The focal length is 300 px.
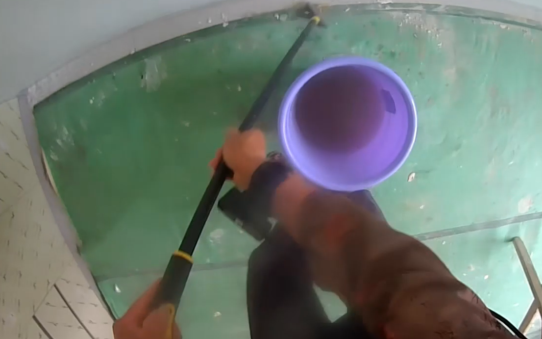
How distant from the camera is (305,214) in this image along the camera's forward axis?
0.322 meters

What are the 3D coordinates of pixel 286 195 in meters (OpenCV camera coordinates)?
(0.019, 0.030, 0.349)

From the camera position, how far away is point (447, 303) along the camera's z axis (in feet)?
0.606

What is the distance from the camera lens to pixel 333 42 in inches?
35.04

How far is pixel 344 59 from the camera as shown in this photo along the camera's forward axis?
69.3 centimetres

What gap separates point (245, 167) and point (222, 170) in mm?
54

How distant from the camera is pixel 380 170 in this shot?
2.614 ft

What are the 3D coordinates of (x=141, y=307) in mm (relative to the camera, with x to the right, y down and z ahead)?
(-154, 146, 295)

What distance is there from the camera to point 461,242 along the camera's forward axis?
1.075 meters

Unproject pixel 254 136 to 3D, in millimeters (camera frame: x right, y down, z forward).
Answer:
(-24, -48, 438)

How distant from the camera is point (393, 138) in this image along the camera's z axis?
2.540 ft

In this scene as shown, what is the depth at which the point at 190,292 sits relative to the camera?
1428 mm

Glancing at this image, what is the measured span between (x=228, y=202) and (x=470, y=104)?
964 mm

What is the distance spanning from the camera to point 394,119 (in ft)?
2.546
